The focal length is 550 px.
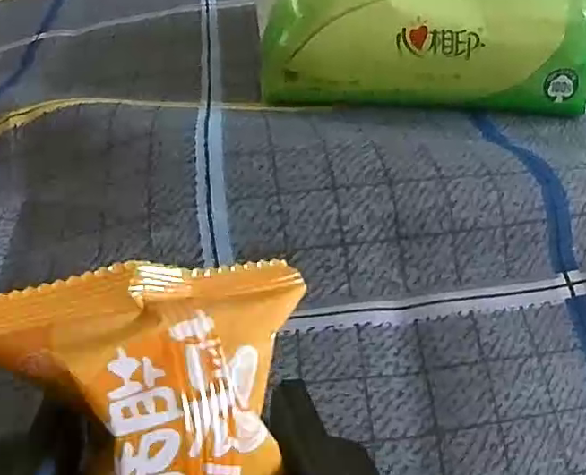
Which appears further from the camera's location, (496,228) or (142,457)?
(496,228)

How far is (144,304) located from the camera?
92 mm

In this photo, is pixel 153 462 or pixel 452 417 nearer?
pixel 153 462

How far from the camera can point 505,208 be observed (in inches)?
6.18

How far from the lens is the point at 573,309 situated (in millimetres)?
142

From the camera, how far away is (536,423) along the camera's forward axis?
123 millimetres

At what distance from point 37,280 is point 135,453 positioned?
9.5 cm

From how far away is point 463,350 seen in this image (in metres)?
0.137

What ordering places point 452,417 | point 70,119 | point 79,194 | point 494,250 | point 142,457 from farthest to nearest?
1. point 70,119
2. point 79,194
3. point 494,250
4. point 452,417
5. point 142,457

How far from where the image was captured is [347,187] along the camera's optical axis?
0.161 m

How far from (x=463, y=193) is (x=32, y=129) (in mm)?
164

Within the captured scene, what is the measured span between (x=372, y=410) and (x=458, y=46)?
12.4 cm

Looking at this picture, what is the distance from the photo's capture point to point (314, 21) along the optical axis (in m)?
0.182

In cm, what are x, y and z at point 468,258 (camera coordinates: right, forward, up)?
(5.0, 15.2, -0.6)

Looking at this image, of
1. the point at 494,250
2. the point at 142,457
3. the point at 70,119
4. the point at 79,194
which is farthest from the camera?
the point at 70,119

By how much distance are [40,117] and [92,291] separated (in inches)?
5.62

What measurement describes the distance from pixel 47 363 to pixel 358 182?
0.105 meters

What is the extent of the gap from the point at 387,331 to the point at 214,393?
0.215ft

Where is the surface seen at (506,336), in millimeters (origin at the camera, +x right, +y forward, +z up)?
(58, 139, -26)

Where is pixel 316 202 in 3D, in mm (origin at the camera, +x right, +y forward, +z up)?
(7, 160, 10)

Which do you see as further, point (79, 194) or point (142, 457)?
point (79, 194)

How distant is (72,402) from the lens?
8.9cm

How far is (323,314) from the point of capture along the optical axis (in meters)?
0.145
